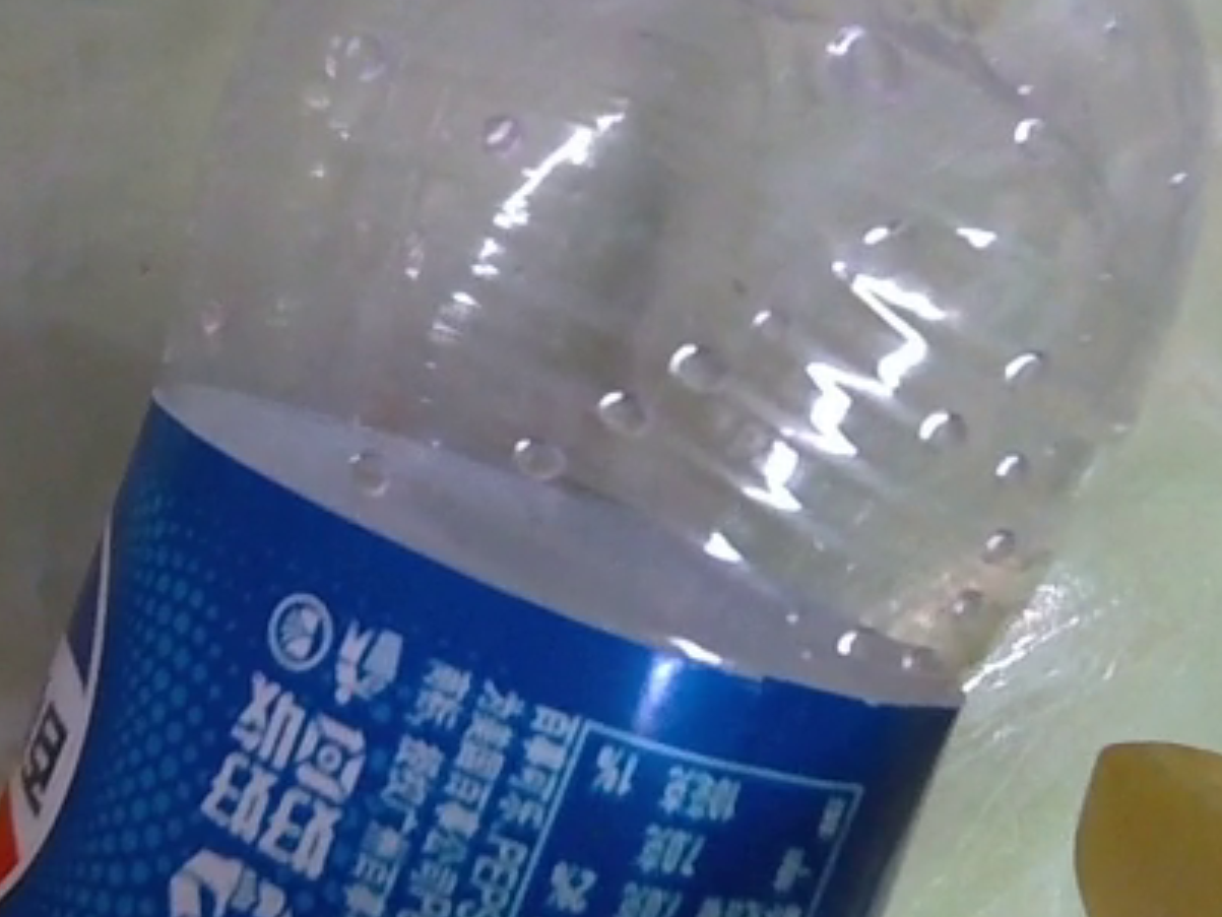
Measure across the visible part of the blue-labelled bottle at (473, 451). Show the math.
Physical span ~ 8.8 cm
Edge pixels: (171, 350), (1000, 627)
Apparent span = sqrt((1000 - 171)**2 + (627 - 350)**2) = 874 px
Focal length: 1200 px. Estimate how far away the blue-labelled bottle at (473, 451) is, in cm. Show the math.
Depth = focal length * physical span / apparent span = 1200 * 8.8 / 874 = 12.1 cm
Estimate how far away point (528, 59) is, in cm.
11.3
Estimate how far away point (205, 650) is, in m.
0.060
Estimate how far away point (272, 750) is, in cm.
5.8
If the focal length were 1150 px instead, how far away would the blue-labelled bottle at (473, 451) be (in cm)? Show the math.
Depth = focal length * physical span / apparent span = 1150 * 8.8 / 874 = 11.6 cm
